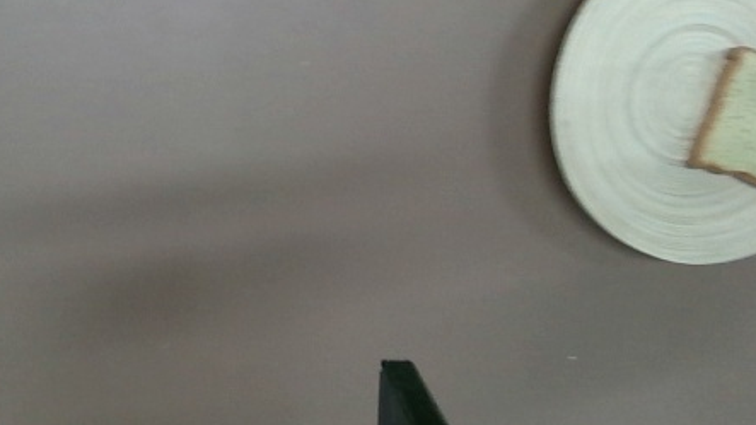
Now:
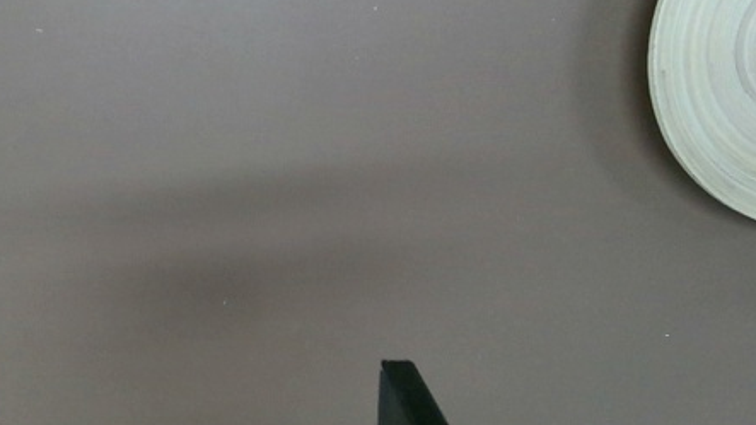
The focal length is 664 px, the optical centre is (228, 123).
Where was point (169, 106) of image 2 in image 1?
[110, 160]
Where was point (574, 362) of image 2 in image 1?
[494, 389]
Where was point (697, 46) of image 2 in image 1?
[593, 99]
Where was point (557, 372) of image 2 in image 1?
[479, 400]
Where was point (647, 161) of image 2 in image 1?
[554, 202]
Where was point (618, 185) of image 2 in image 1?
[529, 224]
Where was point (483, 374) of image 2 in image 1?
hidden
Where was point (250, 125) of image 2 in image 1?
[189, 177]
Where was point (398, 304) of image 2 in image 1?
[332, 343]
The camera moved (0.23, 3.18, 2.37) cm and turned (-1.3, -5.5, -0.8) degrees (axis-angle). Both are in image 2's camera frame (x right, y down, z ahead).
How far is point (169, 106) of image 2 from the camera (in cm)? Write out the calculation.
Match in image 1: (110, 160)
Lens distortion: small
With the camera's turn undone = (110, 160) rotated by (1.3, 5.5, 0.8) degrees = (175, 143)
Parallax in y = 143 - 106 = 37 px
Pixels from centre = 143 - 123 = 20 px
Depth = (focal length * move down - pixels from centre * move ahead) / parallax = (664 * 3.18 - 20 * 2.37) / 37 = (2111.52 - 47.4) / 37 = 2064.12 / 37 = 55.8 cm
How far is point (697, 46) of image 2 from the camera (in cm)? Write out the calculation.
Match in image 1: (593, 99)
Lens distortion: small
With the camera's turn undone = (593, 99) rotated by (1.3, 5.5, 0.8) degrees = (682, 88)
Parallax in y = 88 - 46 = 42 px
Pixels from centre = 88 - 123 = -35 px
Depth = (focal length * move down - pixels from centre * move ahead) / parallax = (664 * 3.18 - (-35) * 2.37) / 42 = (2111.52 - (-82.95)) / 42 = 2194.47 / 42 = 52.2 cm
